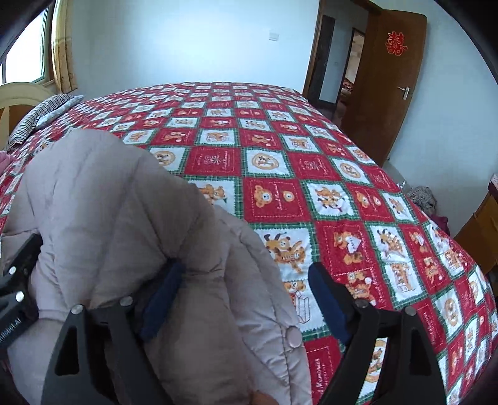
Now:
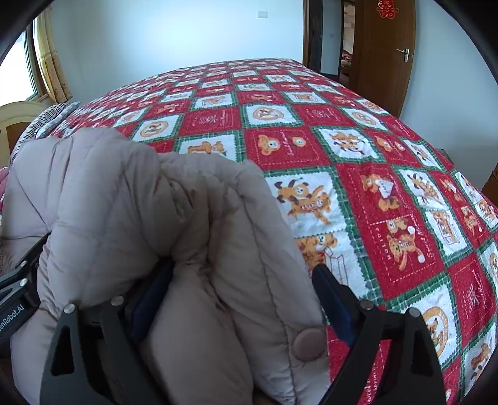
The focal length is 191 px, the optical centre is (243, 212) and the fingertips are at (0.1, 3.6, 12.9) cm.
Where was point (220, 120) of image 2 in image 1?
[223, 162]
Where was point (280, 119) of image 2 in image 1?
[275, 169]
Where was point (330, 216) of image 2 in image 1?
[303, 266]
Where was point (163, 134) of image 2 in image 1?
[170, 168]
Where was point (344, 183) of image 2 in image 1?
[319, 239]
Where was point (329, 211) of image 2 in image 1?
[303, 263]
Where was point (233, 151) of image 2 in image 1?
[232, 200]
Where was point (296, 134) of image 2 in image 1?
[287, 187]
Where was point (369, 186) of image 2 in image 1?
[339, 243]
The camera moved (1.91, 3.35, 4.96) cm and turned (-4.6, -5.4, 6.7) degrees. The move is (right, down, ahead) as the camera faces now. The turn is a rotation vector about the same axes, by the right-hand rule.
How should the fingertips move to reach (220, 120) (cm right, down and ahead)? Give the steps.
In image 1: (223, 162)
Lens distortion: too large to triangulate
Estimated depth ≈ 27.6 cm
Right of the camera ≈ -3.7 cm
Down from the camera ≈ -14.7 cm
From the fingertips = (right, down, depth) - fingertips = (-3.7, -14.7, 27.6) - (0.1, 3.6, 12.9) = (-3.8, -18.3, 14.7) cm
Between the fingers? no
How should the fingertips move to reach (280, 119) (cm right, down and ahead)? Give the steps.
In image 1: (275, 169)
Lens distortion: too large to triangulate
Estimated depth ≈ 26.6 cm
Right of the camera ≈ 5.7 cm
Down from the camera ≈ -14.4 cm
From the fingertips = (right, down, depth) - fingertips = (5.7, -14.4, 26.6) - (0.1, 3.6, 12.9) = (5.6, -18.0, 13.7) cm
Between the fingers? no
